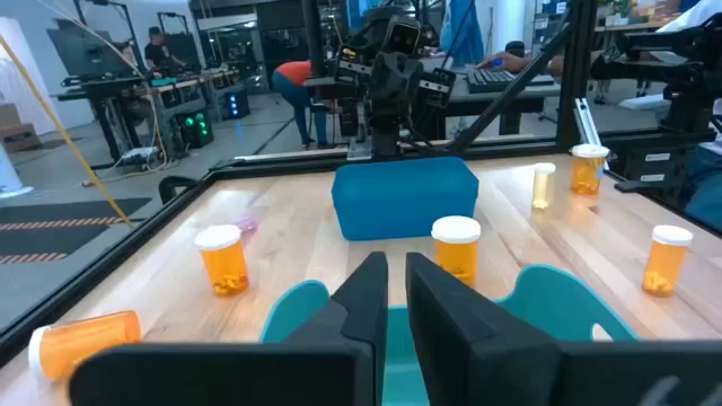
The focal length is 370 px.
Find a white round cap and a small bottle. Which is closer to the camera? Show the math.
White round cap: pixel (217, 237), depth ≈ 37.3 cm
Small bottle: pixel (543, 193), depth ≈ 49.9 cm
Comparison: 37.3 < 49.9
Answer: white round cap
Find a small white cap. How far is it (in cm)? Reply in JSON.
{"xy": [668, 235], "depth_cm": 30.8}
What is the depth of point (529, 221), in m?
0.480
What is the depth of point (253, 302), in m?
0.375
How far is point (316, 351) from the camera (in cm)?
3.5
